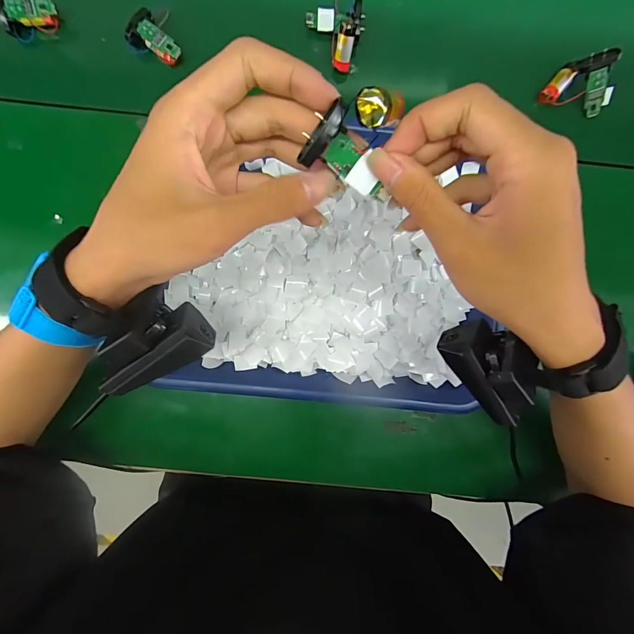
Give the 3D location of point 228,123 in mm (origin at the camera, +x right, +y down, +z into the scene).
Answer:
(-44, -96, 179)

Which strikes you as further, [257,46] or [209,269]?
[209,269]

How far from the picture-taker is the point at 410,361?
1.096 ft

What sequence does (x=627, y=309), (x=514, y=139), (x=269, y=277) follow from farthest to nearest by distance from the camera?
(x=627, y=309)
(x=269, y=277)
(x=514, y=139)

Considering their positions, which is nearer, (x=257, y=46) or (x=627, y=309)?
(x=257, y=46)

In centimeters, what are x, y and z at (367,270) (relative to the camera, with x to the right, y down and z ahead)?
(4.7, -4.2, 32.8)

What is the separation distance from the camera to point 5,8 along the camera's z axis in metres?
0.34

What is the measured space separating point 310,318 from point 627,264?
1.371 ft

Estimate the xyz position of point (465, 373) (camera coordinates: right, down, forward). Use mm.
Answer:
(93, 37, 219)

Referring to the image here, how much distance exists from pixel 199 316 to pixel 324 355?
138 mm

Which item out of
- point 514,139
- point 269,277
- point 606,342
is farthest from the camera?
point 269,277

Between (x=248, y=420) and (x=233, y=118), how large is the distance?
26.9cm

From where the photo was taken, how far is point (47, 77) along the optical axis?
0.37m

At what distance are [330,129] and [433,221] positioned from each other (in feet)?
0.21

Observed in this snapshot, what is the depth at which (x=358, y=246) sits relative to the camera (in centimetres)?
32.8

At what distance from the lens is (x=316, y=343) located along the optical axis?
12.95 inches

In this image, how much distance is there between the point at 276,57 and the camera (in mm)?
161

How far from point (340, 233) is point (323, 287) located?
0.05 metres

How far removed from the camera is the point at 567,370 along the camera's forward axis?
0.588 ft

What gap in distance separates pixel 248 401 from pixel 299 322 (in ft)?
0.32

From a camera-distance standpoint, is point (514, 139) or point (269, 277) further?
point (269, 277)

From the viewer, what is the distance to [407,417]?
0.34 metres

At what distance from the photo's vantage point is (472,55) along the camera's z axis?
1.567ft
